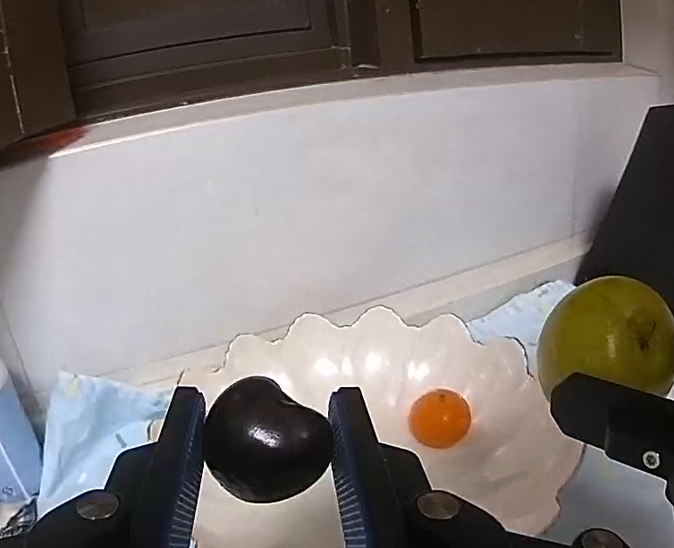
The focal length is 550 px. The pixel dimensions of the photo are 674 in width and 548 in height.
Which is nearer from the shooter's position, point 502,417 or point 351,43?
point 502,417

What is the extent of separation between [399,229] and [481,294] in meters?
0.13

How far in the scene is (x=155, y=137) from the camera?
1.222ft

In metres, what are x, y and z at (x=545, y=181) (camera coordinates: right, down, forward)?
(0.231, -0.099, 0.568)

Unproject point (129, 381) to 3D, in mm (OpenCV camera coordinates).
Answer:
(-173, 92, 433)

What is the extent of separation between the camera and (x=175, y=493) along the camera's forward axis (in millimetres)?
79

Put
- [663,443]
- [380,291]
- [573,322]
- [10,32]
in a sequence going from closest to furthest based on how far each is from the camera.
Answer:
[663,443] → [573,322] → [10,32] → [380,291]

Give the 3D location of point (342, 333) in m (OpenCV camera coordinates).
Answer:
(0.005, 0.051, 0.472)

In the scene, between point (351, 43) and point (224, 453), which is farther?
point (351, 43)

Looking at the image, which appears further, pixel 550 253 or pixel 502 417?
pixel 550 253

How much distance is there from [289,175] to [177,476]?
1.202ft

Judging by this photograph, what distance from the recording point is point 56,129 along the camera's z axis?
1.237 feet

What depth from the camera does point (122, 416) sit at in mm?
416

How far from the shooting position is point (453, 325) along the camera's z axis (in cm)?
45.0

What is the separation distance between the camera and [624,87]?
58.2 cm

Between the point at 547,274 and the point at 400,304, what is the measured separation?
0.20m

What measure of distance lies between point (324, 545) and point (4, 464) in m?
0.24

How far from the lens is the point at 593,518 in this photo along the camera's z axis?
1.074 feet

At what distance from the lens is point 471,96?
19.00 inches

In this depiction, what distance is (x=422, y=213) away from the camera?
50.6 cm

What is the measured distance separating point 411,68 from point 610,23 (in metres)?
0.35

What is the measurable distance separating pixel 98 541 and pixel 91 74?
0.50 meters

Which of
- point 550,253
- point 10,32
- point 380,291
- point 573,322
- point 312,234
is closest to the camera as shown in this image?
point 573,322
